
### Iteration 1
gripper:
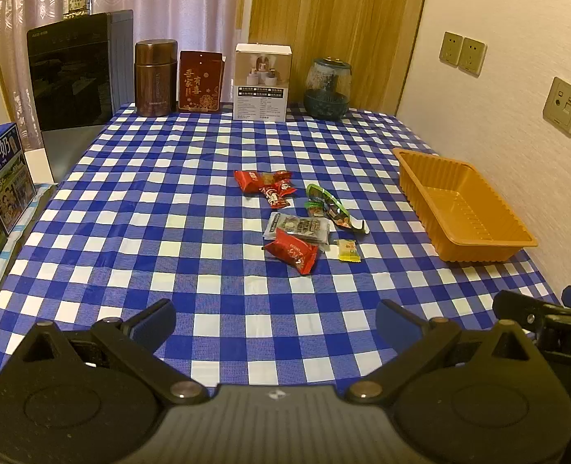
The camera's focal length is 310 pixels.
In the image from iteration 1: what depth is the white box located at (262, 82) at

Around 660mm.

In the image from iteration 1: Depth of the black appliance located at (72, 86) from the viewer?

Around 714mm.


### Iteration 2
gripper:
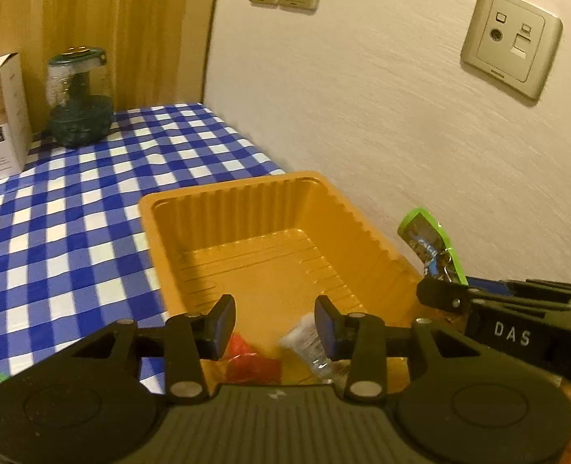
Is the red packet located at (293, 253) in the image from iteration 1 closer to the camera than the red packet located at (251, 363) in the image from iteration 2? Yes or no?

No.

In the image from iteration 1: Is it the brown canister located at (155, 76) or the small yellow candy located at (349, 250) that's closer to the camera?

The small yellow candy.


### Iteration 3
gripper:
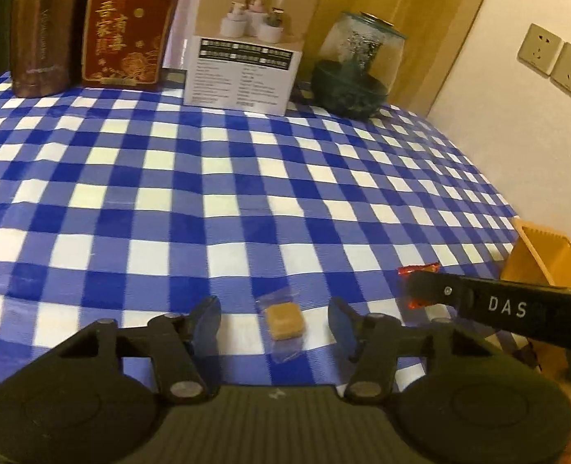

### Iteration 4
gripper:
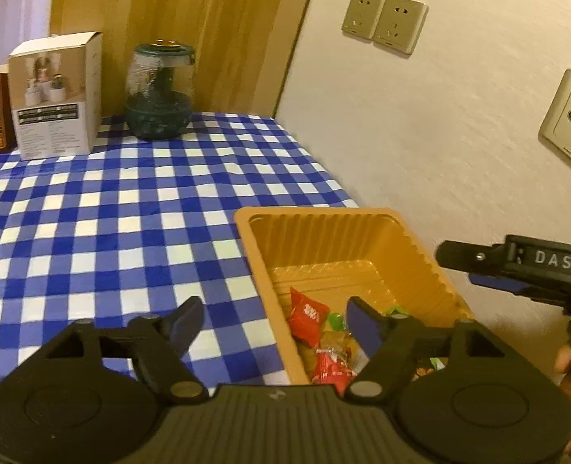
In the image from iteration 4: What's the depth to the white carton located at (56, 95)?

Around 314mm.

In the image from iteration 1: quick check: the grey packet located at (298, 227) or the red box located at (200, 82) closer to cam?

The grey packet.

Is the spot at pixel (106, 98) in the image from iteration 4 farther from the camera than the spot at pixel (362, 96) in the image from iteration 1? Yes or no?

No.

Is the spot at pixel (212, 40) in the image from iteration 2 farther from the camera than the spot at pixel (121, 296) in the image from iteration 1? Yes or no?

Yes.

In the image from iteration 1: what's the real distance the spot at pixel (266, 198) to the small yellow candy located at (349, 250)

Around 164mm.

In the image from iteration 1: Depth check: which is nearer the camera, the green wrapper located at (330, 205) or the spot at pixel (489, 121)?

The green wrapper located at (330, 205).

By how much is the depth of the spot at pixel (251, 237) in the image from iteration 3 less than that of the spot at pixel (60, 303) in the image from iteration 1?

49mm.

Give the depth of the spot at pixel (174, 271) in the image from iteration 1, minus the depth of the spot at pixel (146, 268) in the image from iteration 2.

58mm.

